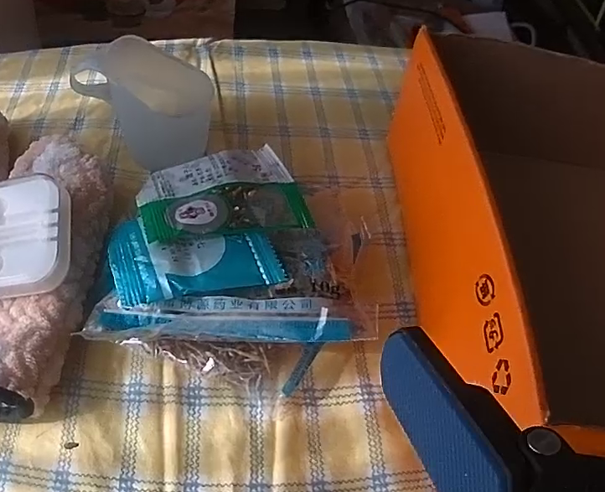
Q: The jug @ <160, 101> vs the packets @ <219, 263>: is the first one nearer the camera? Reply YES or NO.
A: NO
Q: Which has the lower depth value, pixel <400, 305> or pixel <53, 192>?
A: pixel <53, 192>
Q: How far away from the viewer does pixel <535, 245> sit?
A: 329 mm
